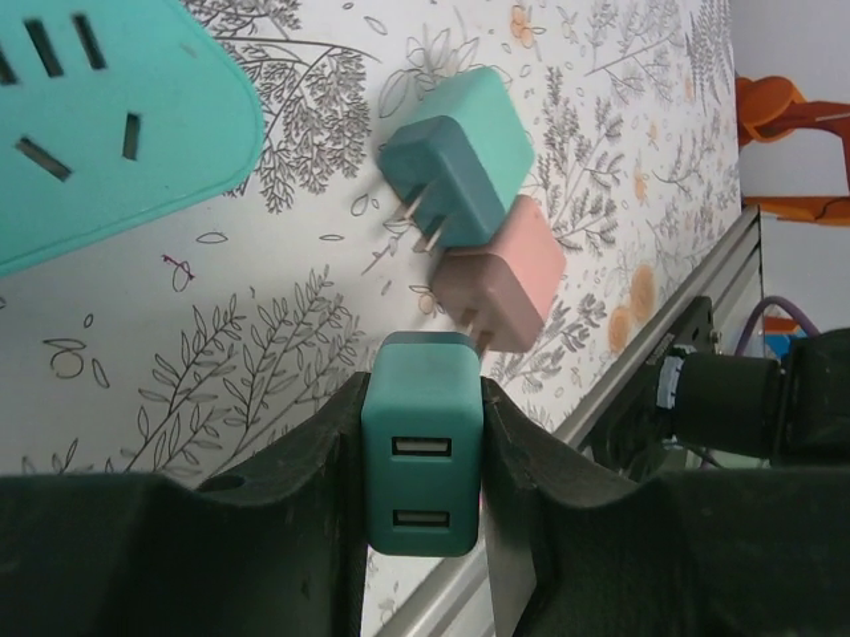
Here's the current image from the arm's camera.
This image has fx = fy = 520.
If the gripper stays where it is, which is farther from its fingertips, the pink plug at pixel 502,279 or the loose teal plug at pixel 458,153?
The loose teal plug
Relative to the photo, should the teal socket be pushed down or up so it arrives at the pink plug at pixel 502,279?
Down
i need to know: does the teal socket go farther from the camera or closer to the camera when it's moved to the pink plug at pixel 502,279?
Farther
To withdraw sideways from the teal socket, should the gripper move to the left or to the right?
Right
